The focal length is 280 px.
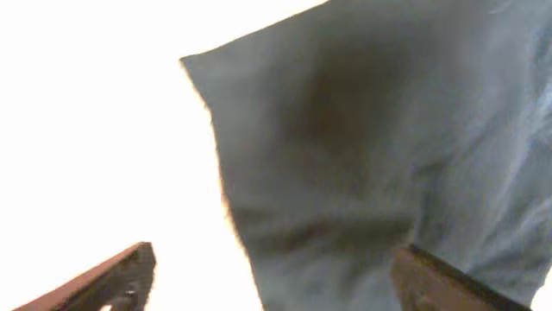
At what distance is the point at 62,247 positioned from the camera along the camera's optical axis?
0.183 m

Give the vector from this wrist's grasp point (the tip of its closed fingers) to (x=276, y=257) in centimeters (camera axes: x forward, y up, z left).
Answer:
(6.7, -2.4, -0.2)

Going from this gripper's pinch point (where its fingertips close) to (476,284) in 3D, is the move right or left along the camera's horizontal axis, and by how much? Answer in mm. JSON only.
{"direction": "right", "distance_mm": 47}

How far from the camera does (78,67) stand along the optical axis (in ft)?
0.487

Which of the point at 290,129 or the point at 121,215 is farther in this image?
the point at 121,215

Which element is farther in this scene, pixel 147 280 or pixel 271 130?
pixel 271 130

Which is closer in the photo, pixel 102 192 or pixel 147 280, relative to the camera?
pixel 147 280

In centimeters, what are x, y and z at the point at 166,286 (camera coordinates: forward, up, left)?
(17.9, -8.5, 6.9)

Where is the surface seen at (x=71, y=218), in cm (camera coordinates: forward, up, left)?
(17.6, -4.1, 12.8)

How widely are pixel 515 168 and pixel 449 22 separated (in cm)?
7.5

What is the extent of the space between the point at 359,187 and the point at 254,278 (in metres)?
0.083

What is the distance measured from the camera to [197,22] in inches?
5.28

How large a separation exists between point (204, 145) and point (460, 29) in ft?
0.429

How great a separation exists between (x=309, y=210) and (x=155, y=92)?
4.05 inches

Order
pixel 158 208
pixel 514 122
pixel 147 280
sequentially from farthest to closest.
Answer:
pixel 158 208 > pixel 514 122 > pixel 147 280

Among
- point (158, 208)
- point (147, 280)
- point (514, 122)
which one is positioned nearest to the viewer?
point (147, 280)

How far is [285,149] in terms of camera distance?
0.145 m

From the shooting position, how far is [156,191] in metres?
0.161

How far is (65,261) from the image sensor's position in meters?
0.186

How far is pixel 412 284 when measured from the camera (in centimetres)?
8.2

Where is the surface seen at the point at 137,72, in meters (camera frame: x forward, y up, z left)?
(0.145, 0.043, 0.071)

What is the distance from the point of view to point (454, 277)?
67 mm

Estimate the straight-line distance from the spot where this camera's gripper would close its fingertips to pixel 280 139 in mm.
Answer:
65

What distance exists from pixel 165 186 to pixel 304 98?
0.302 ft

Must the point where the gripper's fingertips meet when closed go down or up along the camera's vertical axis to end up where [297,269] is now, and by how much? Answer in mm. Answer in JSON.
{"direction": "down", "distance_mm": 32}

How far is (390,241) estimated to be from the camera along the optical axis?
0.149 m
